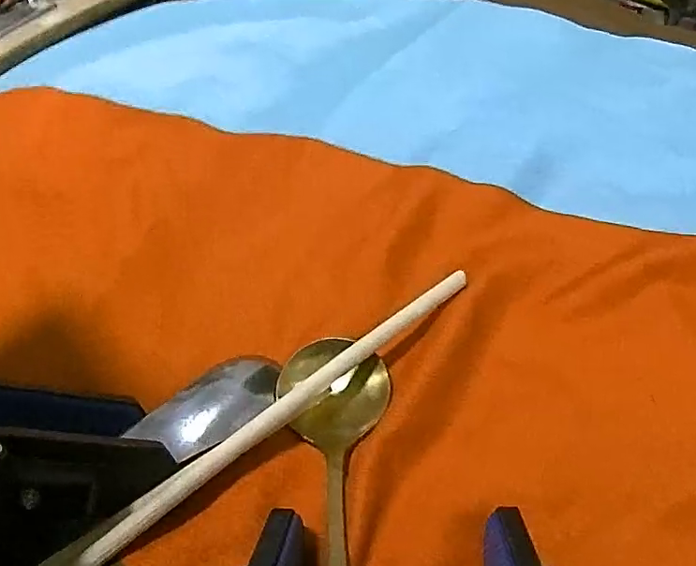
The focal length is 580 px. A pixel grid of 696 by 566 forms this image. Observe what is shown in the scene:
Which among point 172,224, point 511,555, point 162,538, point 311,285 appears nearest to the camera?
point 511,555

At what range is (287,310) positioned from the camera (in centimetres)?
16.1

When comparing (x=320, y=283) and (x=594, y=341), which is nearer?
(x=594, y=341)

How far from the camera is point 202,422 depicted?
0.428ft

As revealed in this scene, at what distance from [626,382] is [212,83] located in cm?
22.8

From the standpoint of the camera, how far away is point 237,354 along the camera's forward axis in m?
0.151

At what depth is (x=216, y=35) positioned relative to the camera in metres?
0.304

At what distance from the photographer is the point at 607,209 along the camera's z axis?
0.177 metres

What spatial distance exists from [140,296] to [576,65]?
20.8 centimetres

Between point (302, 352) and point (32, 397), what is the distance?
6.8 centimetres

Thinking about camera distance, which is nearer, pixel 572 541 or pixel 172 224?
pixel 572 541

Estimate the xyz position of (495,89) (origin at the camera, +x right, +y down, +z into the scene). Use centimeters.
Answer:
(6.0, -8.4, 23.1)

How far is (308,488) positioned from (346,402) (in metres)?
0.022

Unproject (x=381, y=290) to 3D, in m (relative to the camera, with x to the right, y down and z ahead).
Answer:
(0.010, 0.002, 0.164)

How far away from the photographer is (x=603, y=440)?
0.124 m

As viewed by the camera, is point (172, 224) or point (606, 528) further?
point (172, 224)

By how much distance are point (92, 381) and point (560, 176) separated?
0.539ft

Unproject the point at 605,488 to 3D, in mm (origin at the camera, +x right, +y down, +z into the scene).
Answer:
(59, 45, 115)

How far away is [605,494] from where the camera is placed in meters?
0.114

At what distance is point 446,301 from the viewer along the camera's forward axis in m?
0.159

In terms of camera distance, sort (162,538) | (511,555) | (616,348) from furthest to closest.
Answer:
(616,348)
(162,538)
(511,555)

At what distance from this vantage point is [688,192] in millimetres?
179

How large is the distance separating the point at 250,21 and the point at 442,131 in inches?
6.60
